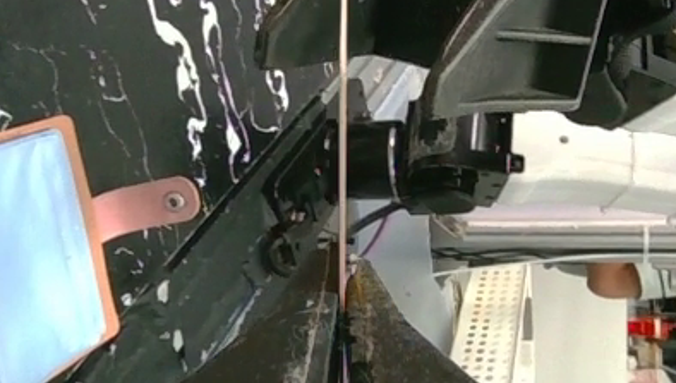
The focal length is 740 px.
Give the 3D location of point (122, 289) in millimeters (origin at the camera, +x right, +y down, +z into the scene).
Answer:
(-104, 47, 364)

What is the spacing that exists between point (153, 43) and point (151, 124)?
0.043 meters

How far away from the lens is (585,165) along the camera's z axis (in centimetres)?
50.1

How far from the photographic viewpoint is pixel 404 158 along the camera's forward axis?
21.32 inches

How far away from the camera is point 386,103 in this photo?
2.353 feet

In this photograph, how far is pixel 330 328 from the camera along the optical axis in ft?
0.325

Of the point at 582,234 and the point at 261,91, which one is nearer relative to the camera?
the point at 261,91

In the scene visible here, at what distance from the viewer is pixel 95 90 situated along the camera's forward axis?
34.9 cm

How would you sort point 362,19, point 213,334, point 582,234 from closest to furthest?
point 362,19
point 213,334
point 582,234

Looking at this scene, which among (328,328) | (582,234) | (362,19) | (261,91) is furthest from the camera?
(582,234)

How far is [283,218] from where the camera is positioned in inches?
20.40

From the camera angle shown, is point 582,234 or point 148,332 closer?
point 148,332

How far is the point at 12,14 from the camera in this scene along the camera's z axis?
303mm

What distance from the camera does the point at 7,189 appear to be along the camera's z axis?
0.287m

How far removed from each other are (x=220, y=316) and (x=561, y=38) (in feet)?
0.928

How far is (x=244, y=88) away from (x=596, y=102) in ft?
0.728

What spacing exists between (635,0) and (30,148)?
0.897ft

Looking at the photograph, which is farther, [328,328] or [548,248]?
[548,248]

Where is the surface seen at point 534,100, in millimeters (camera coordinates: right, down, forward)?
(66, -30, 247)

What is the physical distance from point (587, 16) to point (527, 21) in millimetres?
26

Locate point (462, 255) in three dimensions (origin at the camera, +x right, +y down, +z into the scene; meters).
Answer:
(0.154, 0.078, 0.917)

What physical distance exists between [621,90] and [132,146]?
9.75 inches

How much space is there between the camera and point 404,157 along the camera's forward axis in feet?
1.776
